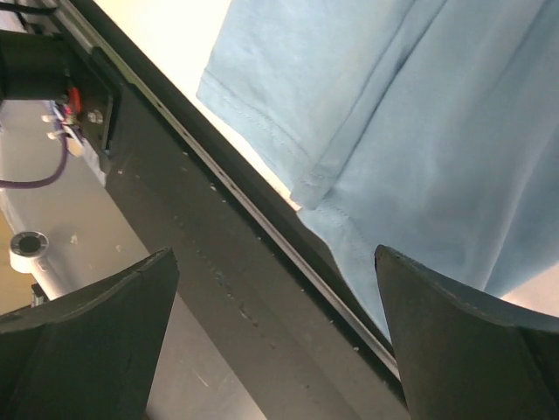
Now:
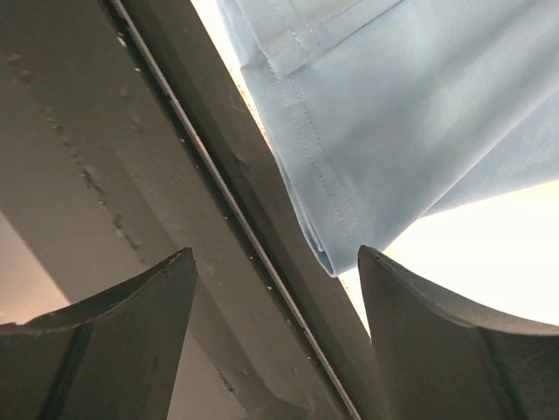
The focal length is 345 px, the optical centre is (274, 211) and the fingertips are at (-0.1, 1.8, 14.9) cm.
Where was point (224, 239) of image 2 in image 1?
[309, 308]
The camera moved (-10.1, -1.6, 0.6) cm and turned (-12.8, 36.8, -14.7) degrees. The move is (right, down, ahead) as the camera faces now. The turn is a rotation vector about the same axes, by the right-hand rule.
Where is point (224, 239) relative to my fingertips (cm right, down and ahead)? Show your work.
Match in image 1: (309, 308)
Lens distortion: small
With the camera's turn undone = (309, 308) rotated by (12.8, -36.8, 14.7) degrees = (51, 211)
Shift in x = 51 − 224 = -173 px
Pixels from centre = 51 − 274 = -223 px
Depth = (focal length × move right − pixels from centre × move ahead) / shift = (345 × (-10.1) − (-223) × 0.6) / (-173) = (-3484.5 − (-133.8)) / (-173) = -3350.7 / (-173) = 19.4 cm
Right of the camera = (x − centre x) × depth / focal length = (224 − 274) × 19.4 / 345 = -2.8 cm
Down from the camera = (y − centre y) × depth / focal length = (239 − 211) × 19.4 / 345 = 1.6 cm
From the fingertips = (right, down, depth) − fingertips = (-2.8, 1.6, 19.4) − (-0.1, 1.8, 14.9) = (-2.7, -0.2, 4.5) cm
Between the fingers? no
